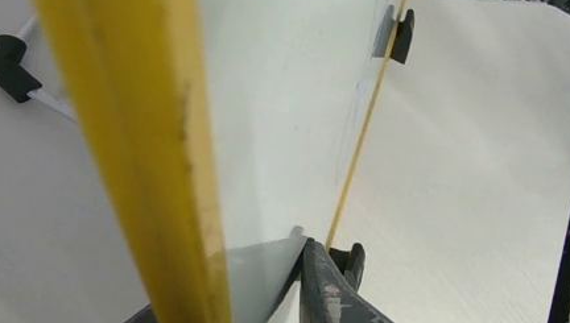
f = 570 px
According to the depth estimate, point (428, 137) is 352 mm from the camera.
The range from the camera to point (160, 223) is 54 mm.
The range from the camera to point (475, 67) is 414 mm.
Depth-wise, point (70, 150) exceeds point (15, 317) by 30 mm.
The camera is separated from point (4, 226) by 188 mm.
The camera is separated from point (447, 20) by 412 mm.
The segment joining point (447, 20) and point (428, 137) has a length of 109 mm.
